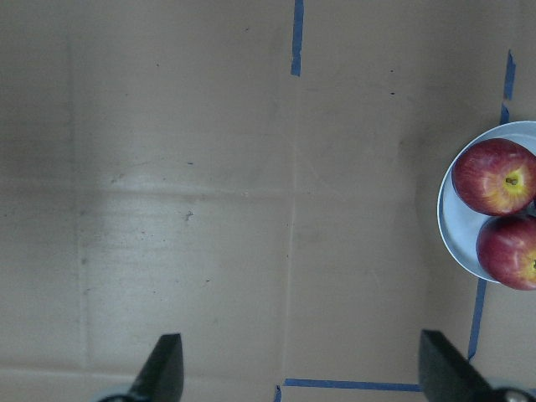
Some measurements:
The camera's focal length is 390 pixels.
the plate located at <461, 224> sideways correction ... right by 20.9 cm
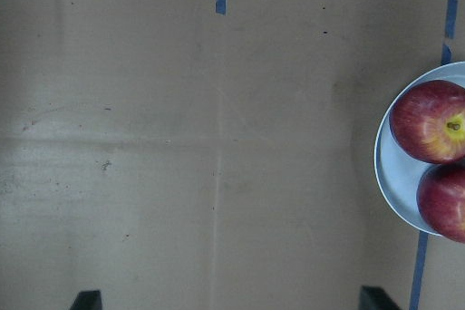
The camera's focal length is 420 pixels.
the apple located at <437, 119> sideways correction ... right by 20.3 cm
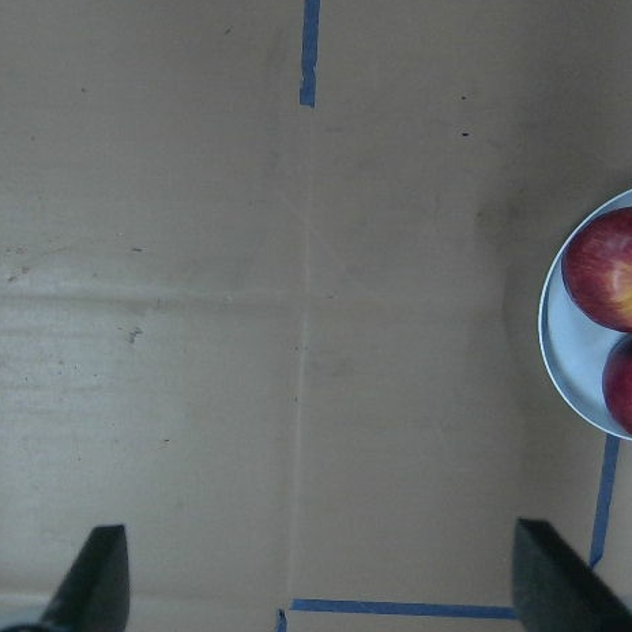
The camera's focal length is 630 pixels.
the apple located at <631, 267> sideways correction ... right by 20.2 cm
